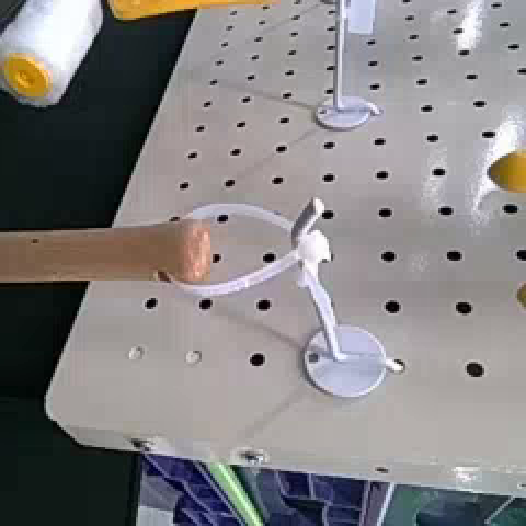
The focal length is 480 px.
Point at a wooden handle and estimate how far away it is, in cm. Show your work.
Pixel: (158, 250)
Edges: (84, 232), (84, 280)
Apparent size = 280 - 232 = 48 px
Actual size ≈ 1.5 cm
Depth = focal length · actual size / apparent size = 480 · 1.5 / 48 = 15.0 cm
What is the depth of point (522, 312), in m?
0.196
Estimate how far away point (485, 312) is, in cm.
20.0
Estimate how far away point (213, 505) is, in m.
0.401
